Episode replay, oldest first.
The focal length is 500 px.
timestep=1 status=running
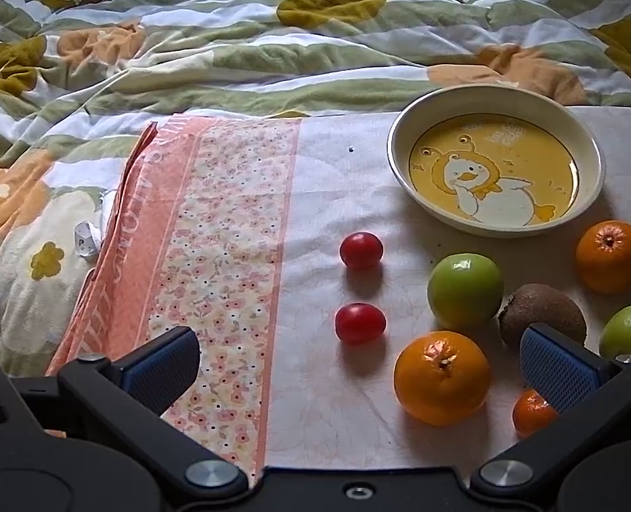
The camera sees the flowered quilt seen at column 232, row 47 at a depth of 95.9 cm.
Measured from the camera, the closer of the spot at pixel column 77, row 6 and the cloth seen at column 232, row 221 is the cloth seen at column 232, row 221.
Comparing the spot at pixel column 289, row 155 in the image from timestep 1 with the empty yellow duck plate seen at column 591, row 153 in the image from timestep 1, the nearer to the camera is the empty yellow duck plate seen at column 591, row 153 in the image from timestep 1.
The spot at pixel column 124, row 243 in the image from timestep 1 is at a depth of 45.5 cm.
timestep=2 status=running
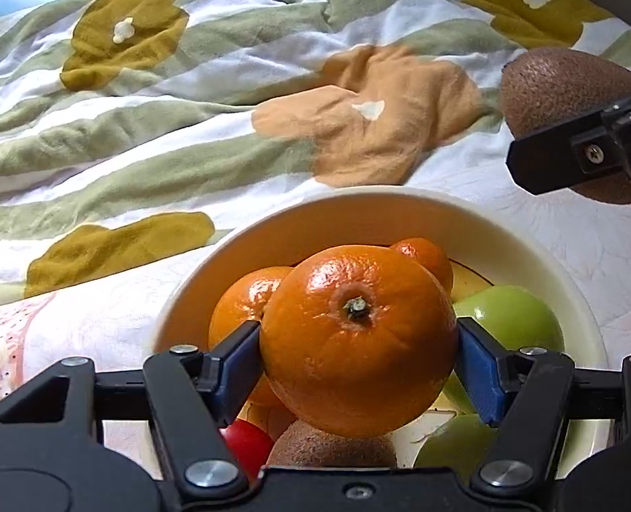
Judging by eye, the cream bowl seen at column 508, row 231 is 22.6 cm from the camera.
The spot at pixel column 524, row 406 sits 8.0 cm from the camera.
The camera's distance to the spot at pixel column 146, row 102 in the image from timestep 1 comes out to 95.5 cm.
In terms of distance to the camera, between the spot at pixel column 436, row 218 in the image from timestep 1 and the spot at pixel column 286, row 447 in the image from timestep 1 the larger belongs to the spot at pixel column 436, row 218 in the image from timestep 1.
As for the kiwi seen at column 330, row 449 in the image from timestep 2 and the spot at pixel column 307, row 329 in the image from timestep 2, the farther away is the kiwi seen at column 330, row 449 in the image from timestep 2.
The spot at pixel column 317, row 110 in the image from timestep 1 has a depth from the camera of 84.1 cm.
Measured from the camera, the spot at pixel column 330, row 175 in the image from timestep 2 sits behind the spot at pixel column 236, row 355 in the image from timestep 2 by 43.4 cm.
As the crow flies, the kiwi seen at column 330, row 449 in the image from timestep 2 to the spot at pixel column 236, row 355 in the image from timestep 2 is 7.0 cm.
